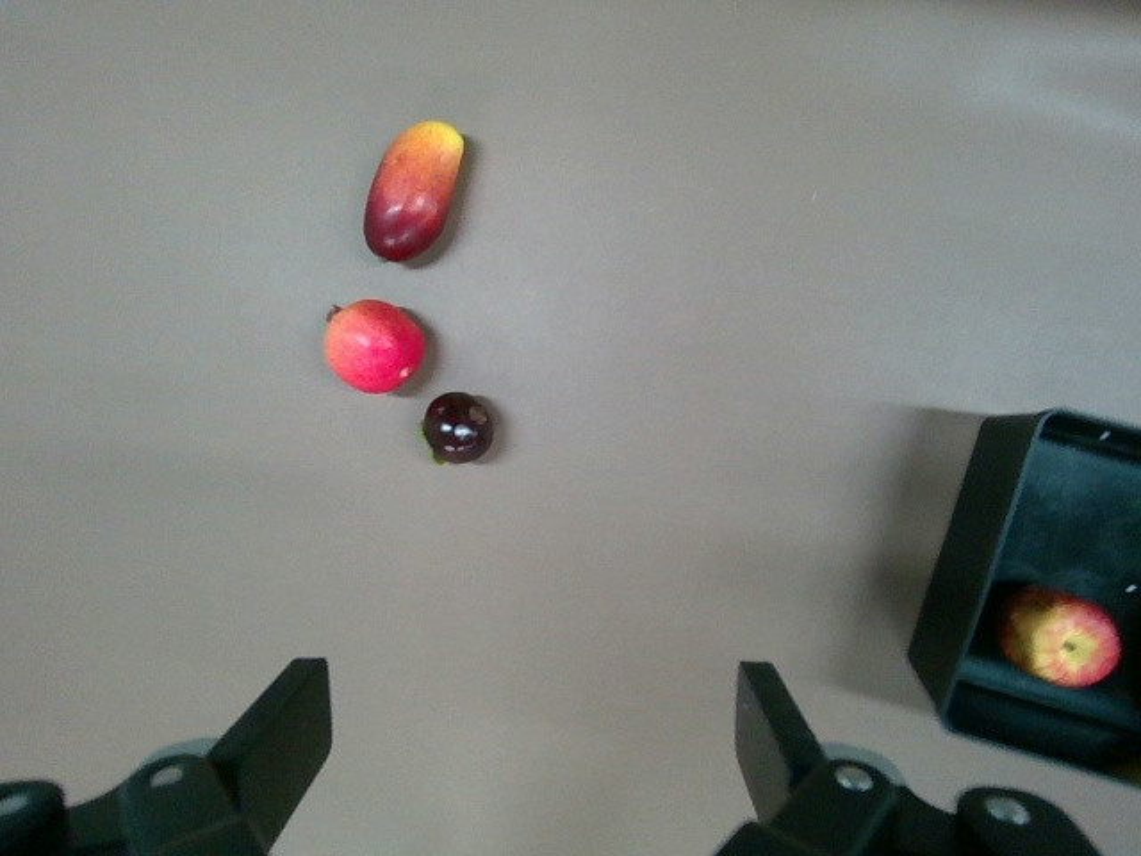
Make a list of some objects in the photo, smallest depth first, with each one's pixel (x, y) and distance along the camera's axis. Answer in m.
red apple: [1058, 637]; 0.506 m
red yellow mango: [410, 193]; 0.556 m
red apple: [375, 346]; 0.558 m
black plastic bin: [1052, 498]; 0.561 m

